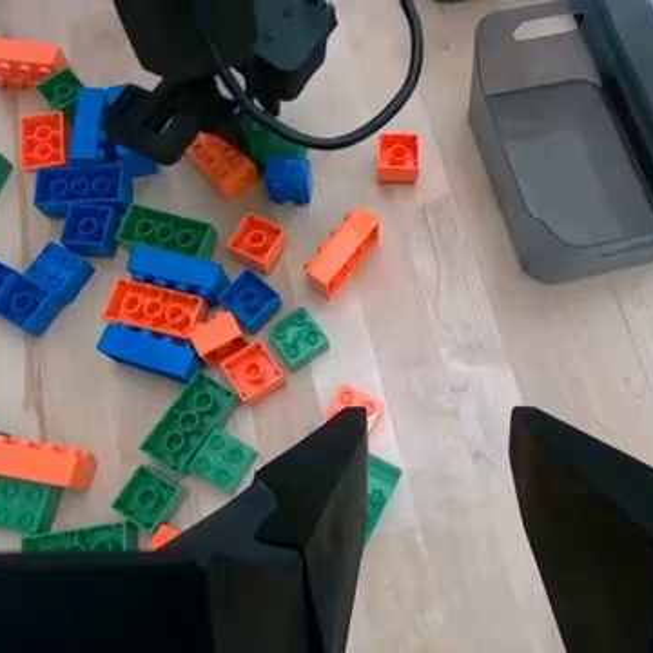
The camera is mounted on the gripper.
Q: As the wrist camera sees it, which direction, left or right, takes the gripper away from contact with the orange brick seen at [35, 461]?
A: right
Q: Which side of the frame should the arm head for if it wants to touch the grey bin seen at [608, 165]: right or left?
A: right
